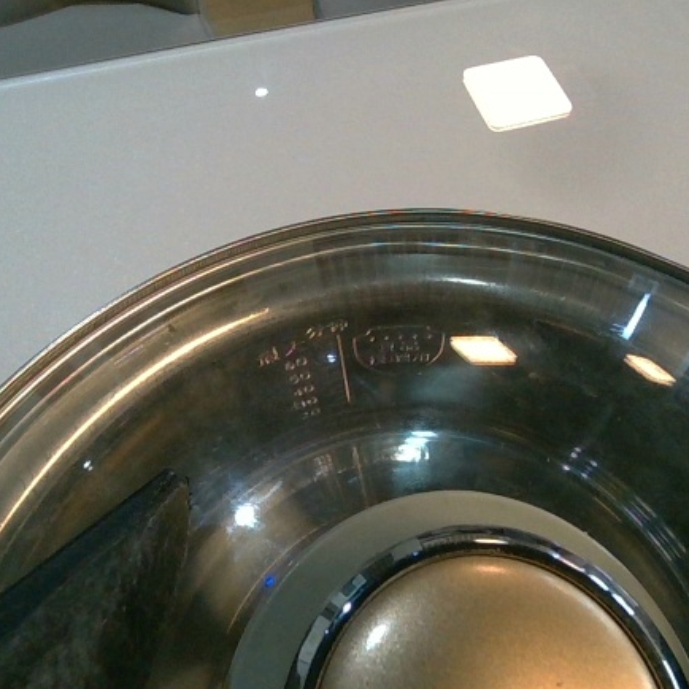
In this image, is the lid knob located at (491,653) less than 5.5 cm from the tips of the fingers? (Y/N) Y
